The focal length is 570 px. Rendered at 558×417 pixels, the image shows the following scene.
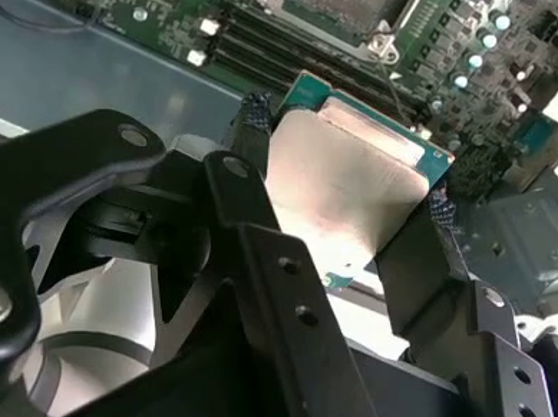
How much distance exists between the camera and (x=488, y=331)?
101 millimetres

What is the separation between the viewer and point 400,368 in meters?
0.088

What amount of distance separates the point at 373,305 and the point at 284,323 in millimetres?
194

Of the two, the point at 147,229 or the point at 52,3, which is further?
the point at 52,3

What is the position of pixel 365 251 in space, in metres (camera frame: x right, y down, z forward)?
(0.023, 0.012, 0.154)

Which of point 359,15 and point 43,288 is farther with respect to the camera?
point 359,15

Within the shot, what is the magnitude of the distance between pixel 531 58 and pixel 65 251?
32.7cm

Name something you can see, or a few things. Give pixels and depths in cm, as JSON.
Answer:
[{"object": "cpu", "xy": [349, 182], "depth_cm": 14.2}]

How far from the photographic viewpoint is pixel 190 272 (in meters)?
0.105

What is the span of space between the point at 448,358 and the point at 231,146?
6.4 cm

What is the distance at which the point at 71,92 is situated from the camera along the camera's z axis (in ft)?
0.891

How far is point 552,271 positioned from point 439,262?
0.181 meters

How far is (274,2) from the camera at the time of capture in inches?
13.02

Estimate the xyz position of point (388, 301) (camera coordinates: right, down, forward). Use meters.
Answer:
(0.028, 0.024, 0.146)

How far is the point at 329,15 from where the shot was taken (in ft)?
1.094

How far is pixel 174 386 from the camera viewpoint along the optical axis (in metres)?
0.068

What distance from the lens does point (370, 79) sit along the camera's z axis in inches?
13.93

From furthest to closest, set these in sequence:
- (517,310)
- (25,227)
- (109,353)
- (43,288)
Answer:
(109,353) → (517,310) → (43,288) → (25,227)
